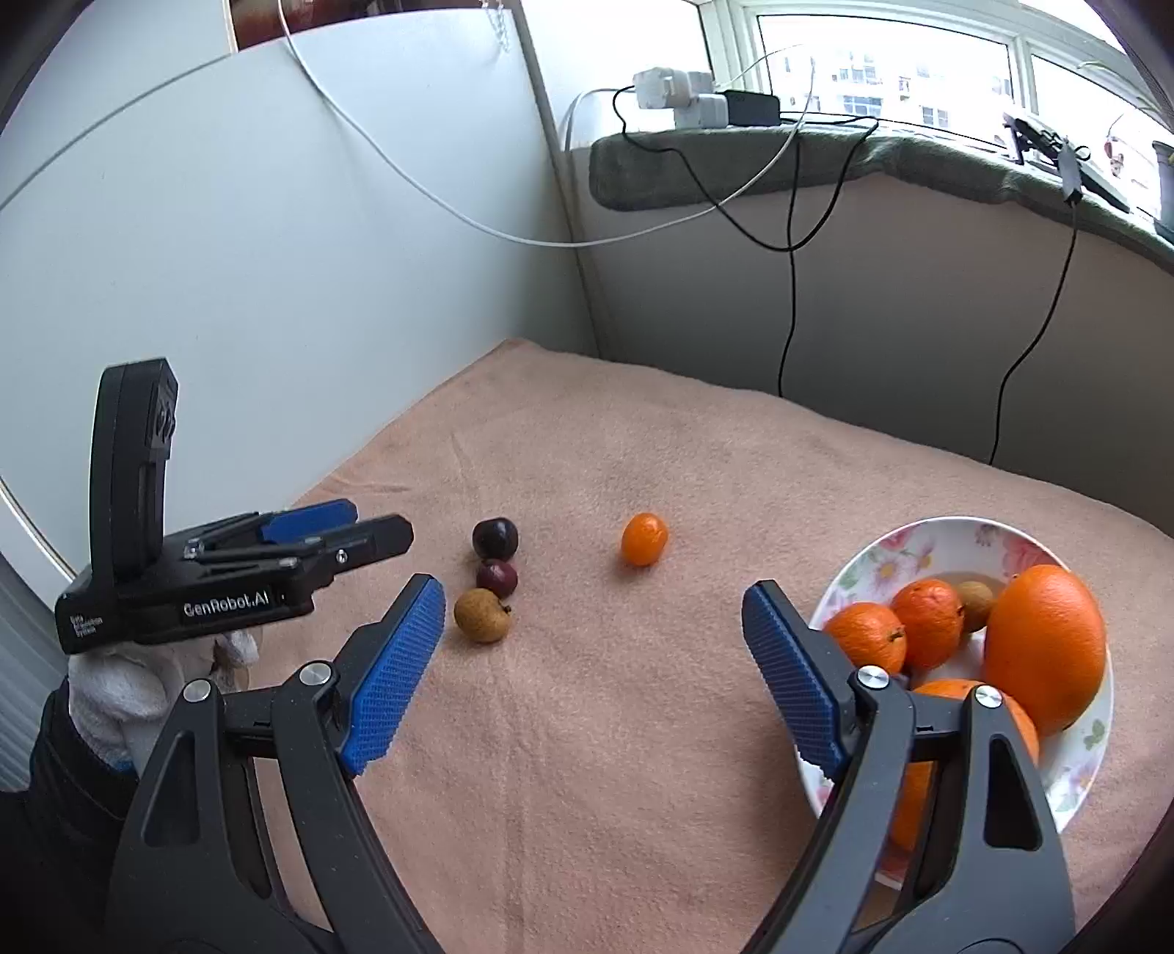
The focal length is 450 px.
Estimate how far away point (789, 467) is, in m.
0.266
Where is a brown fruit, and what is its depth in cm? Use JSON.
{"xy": [478, 614], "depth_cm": 21.6}
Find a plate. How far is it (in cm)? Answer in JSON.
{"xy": [952, 548], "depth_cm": 16.8}
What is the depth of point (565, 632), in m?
0.221
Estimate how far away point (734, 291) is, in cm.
41.8
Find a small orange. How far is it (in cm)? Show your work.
Location: (646, 534)
Endpoints: (632, 563), (655, 515)
Apparent size = √((655 − 632)² + (563 − 515)²) = 53 px
Physical size ≈ 2.8 cm
Distance = focal length × physical size ÷ apparent size = 450 × 2.8 ÷ 53 = 23.8 cm
